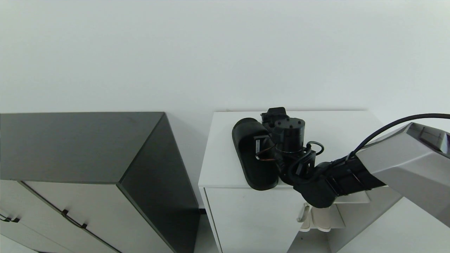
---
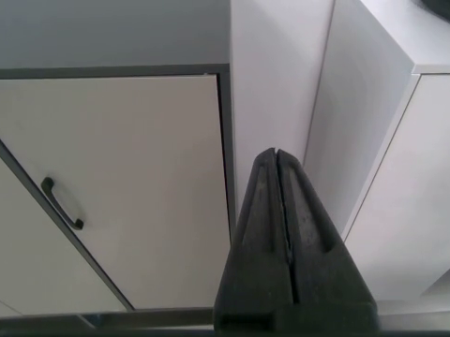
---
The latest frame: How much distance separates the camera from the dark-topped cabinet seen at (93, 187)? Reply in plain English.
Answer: Somewhere near 0.39 meters.
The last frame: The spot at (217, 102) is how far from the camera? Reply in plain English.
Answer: 0.29 meters, roughly.
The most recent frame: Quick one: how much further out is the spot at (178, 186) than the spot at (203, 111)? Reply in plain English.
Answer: Close to 0.08 meters.
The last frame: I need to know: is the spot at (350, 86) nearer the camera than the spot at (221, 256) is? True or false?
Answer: True.
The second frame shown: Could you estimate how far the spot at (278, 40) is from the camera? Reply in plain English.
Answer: It's roughly 0.53 meters from the lens.
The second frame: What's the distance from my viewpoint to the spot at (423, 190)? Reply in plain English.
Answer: That's 0.39 meters.
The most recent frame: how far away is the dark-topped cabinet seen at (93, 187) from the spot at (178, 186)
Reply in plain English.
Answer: Close to 0.10 meters.
